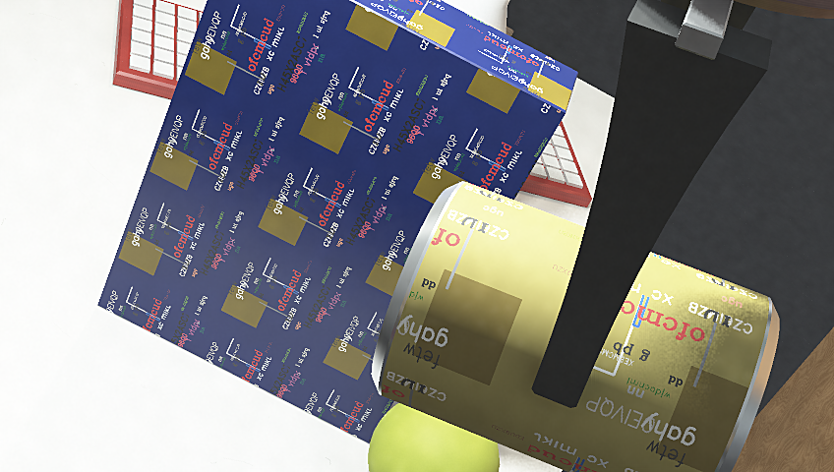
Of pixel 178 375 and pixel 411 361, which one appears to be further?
pixel 178 375

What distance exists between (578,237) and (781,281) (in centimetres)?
251.2

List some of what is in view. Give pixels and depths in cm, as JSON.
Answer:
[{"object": "box", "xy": [319, 182], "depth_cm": 69.1}]

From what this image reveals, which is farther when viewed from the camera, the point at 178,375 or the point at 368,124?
the point at 178,375

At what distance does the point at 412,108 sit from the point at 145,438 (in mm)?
252

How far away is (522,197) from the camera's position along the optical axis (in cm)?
108.9

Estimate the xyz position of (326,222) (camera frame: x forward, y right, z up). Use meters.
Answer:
(0.704, -0.052, 0.008)

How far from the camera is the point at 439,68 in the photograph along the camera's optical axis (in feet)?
2.09

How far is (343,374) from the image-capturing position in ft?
2.50

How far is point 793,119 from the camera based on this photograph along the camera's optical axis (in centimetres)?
349.4

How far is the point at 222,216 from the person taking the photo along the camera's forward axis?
0.72 metres

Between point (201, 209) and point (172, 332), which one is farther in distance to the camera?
point (172, 332)

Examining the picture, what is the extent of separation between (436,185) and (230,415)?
8.06 inches

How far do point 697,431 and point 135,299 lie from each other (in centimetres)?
49.3

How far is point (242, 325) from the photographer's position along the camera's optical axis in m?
0.76

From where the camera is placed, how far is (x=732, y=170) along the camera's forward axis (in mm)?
3084

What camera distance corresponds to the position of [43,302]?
0.76m

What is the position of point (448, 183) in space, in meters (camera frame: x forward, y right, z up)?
(0.671, 0.017, 0.029)
